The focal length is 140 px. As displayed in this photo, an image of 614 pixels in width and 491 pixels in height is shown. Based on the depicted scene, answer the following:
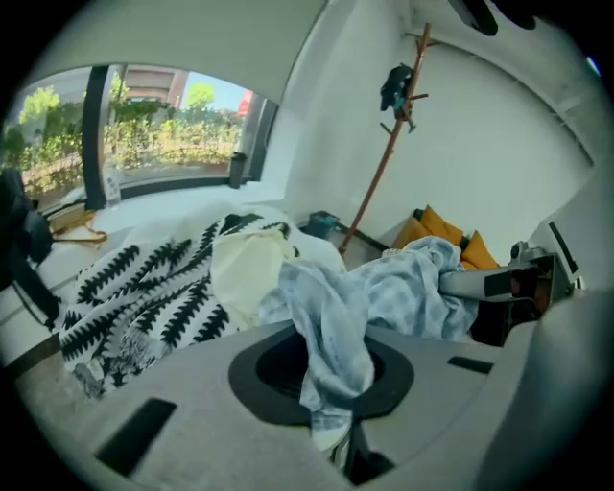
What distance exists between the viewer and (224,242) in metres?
0.344

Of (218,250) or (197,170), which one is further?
(197,170)

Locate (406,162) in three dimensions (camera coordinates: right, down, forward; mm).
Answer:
(946, -841, 1186)

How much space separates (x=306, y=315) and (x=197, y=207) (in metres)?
0.536

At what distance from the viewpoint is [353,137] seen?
3.619ft

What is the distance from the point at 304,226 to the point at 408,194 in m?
1.113

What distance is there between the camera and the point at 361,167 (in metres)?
1.429

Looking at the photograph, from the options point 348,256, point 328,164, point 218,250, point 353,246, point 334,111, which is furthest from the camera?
point 353,246

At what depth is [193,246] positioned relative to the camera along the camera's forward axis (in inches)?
13.71

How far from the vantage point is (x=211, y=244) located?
0.356m

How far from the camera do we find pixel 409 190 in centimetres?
126.4

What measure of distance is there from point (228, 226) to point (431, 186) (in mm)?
1692

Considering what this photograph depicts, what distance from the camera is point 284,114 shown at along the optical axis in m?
0.675

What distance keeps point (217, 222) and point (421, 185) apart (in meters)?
1.680

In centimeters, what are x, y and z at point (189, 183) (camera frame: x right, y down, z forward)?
(-63.8, -32.7, 58.9)

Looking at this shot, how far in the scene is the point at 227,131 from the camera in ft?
2.164

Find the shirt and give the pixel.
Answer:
[404, 287]

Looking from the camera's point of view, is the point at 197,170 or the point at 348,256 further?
the point at 348,256
